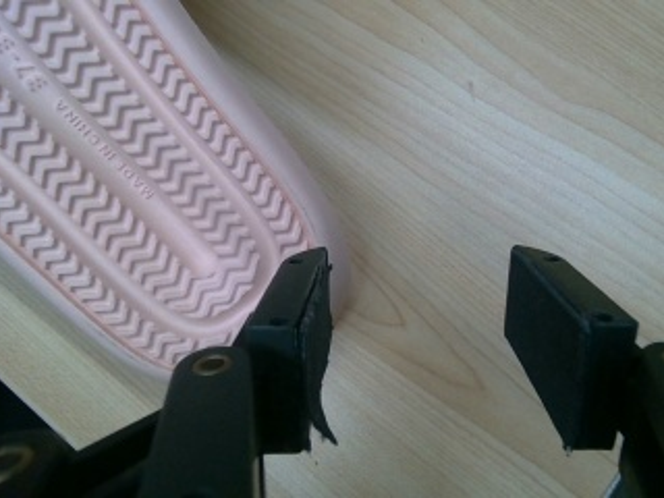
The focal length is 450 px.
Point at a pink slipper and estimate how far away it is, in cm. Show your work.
Location: (127, 179)
Endpoints: (7, 256), (234, 81)
Apparent span = sqrt((234 - 7)**2 + (256 - 81)**2) = 287 px
Real span ~ 8.9 cm
Distance = focal length * real span / apparent span = 450 * 8.9 / 287 = 14.0 cm
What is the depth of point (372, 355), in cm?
18.3
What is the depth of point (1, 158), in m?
0.135
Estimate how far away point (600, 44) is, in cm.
20.5
